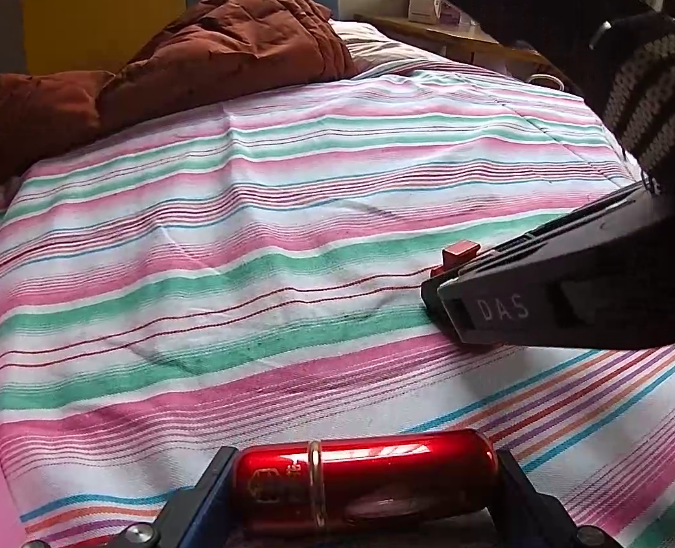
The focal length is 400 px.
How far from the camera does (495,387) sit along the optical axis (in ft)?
0.458

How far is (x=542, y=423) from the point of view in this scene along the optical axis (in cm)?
12.7

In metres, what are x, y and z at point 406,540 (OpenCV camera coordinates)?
(0.019, 0.075, 0.094)

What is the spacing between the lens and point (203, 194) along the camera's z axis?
0.241m

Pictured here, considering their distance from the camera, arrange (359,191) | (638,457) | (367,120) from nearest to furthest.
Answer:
(638,457) < (359,191) < (367,120)

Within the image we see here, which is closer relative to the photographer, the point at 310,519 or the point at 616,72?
the point at 616,72

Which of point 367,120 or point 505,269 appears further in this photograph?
point 367,120

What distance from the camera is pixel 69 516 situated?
90mm

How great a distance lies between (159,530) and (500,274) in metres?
0.094

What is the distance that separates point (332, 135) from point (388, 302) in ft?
0.632

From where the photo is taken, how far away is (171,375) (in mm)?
139

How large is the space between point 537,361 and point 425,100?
0.341m

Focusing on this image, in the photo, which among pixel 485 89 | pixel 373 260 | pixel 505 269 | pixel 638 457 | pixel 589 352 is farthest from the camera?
pixel 485 89

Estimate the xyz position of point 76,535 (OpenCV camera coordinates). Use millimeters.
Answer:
(-86, 76, 86)

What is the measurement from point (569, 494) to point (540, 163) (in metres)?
0.294

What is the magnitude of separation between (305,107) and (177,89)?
13.3 cm

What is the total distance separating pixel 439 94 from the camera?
41.8 centimetres

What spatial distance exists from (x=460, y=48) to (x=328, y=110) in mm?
664

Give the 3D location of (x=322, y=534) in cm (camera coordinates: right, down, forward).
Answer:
(-0.5, 7.1, 9.2)

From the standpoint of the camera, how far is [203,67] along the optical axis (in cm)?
35.8

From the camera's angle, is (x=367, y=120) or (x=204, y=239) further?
(x=367, y=120)

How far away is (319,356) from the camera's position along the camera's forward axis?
0.491ft

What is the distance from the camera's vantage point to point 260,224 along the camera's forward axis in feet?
0.701
